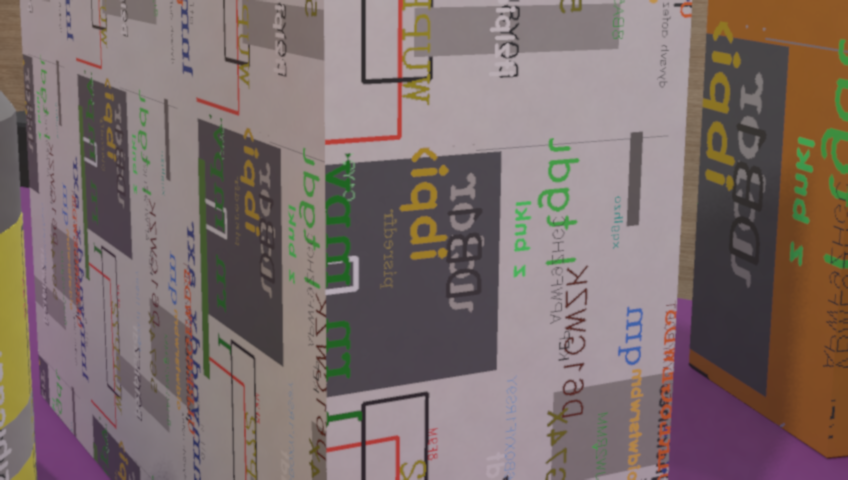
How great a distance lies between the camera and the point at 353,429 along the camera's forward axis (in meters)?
0.19

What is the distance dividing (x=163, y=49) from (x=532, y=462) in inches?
3.59

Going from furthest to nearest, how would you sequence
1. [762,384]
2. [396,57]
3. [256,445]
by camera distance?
[762,384], [256,445], [396,57]

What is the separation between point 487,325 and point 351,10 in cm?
4.8

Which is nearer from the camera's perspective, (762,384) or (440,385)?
(440,385)

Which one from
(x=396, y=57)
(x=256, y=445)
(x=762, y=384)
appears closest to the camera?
(x=396, y=57)

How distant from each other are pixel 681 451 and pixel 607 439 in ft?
0.35

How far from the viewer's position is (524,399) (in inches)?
7.94

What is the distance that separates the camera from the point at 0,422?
0.17m

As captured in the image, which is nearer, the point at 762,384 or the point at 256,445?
the point at 256,445

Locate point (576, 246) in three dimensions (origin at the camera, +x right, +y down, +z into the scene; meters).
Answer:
(0.022, 0.001, 0.201)

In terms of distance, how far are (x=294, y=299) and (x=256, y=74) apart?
0.105ft

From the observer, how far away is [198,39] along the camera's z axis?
0.22m

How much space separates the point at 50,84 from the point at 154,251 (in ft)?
0.24

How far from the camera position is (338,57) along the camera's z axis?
177 mm

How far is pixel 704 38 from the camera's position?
8.110 ft

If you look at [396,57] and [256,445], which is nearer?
[396,57]

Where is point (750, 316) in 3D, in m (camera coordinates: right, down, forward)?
(0.078, 0.018, 0.335)

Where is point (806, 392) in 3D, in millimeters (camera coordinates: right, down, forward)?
(85, 34, 312)

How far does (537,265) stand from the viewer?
198mm

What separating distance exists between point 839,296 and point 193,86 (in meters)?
0.15

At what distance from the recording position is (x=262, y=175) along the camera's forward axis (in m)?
0.20

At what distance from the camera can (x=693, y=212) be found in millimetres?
2541
